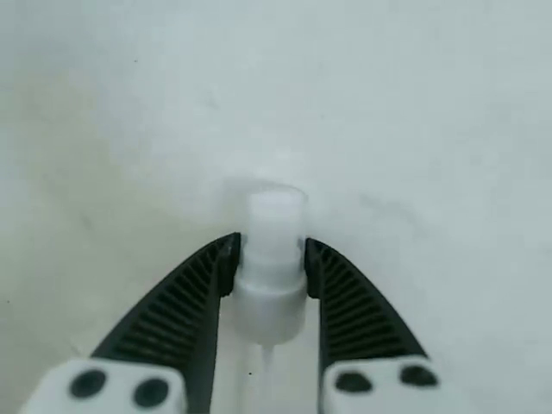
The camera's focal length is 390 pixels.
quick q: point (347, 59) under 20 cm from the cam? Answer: Yes
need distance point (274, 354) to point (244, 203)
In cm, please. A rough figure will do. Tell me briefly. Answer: The segment joining point (274, 354) and point (244, 203) has a length of 7 cm.
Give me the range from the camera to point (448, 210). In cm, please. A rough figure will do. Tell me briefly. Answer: The distance from the camera to point (448, 210) is 13 cm.
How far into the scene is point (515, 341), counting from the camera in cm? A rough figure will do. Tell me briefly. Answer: The depth of point (515, 341) is 14 cm.
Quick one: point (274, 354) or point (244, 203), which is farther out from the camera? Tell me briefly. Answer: Comparing point (274, 354) and point (244, 203), the more distant object is point (274, 354).
